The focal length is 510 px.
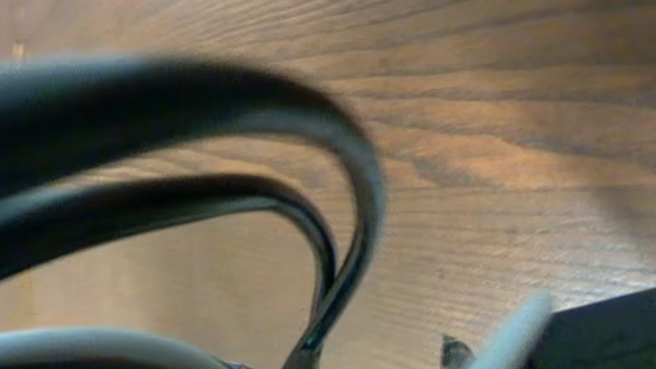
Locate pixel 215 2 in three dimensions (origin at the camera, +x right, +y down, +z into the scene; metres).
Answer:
(-0.075, -0.122, 0.355)

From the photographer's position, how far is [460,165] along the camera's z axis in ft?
0.664

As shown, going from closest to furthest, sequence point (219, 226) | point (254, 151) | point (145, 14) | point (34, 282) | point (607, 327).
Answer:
point (607, 327) < point (254, 151) < point (219, 226) < point (145, 14) < point (34, 282)

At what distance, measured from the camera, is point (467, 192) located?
200mm

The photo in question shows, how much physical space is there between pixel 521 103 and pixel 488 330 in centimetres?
8.8

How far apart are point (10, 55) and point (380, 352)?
0.790 metres

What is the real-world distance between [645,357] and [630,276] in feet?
0.267

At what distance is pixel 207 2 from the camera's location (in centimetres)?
36.2

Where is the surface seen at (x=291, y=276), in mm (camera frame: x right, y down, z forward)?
(-20, 53, 288)

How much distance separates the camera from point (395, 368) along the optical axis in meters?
0.227

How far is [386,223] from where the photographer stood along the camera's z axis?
0.233 metres

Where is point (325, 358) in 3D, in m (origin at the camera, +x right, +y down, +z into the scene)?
(-0.001, 0.093, 0.265)

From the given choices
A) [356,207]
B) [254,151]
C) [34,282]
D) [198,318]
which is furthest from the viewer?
[34,282]

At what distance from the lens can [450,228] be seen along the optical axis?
20.6 centimetres

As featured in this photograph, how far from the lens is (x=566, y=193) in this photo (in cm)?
16.9

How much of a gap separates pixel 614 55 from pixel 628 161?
3.5cm

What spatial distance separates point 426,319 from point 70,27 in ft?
1.845

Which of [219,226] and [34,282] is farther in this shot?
[34,282]

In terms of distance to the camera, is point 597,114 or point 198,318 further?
point 198,318

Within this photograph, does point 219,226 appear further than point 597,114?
Yes

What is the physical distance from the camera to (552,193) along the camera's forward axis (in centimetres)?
17.3

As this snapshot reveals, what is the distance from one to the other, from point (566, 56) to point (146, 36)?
365mm

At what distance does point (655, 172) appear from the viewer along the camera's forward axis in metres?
0.148
